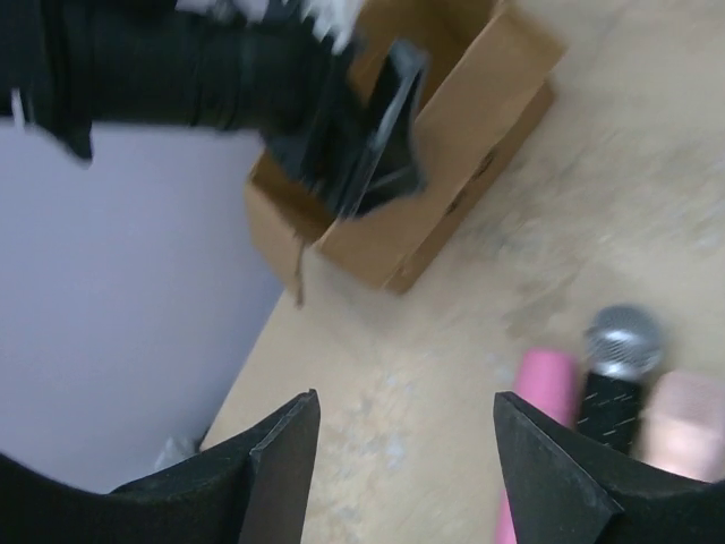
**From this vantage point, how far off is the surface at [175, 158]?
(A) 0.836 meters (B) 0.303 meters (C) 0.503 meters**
C

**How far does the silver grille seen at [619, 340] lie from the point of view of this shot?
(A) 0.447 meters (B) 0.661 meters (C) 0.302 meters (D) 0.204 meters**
C

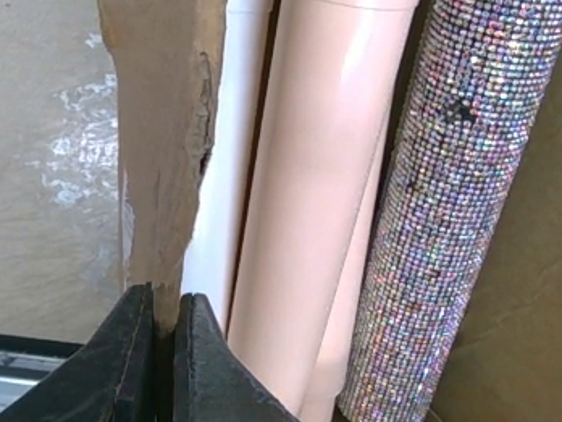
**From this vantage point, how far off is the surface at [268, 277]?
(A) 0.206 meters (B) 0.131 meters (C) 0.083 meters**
A

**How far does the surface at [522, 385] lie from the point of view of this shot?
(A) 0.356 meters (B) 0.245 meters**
B

